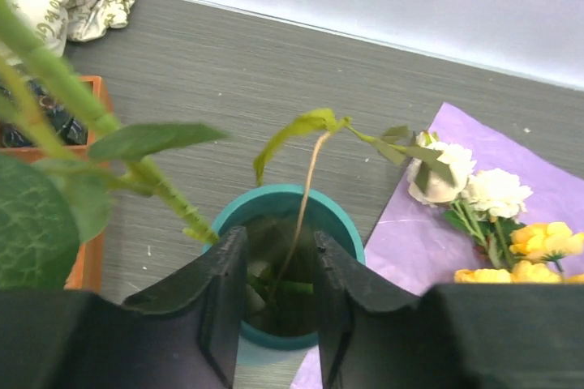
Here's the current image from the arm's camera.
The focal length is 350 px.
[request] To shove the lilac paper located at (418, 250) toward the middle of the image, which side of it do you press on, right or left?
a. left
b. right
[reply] b. right
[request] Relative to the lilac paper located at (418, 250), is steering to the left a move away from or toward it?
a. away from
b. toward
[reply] a. away from
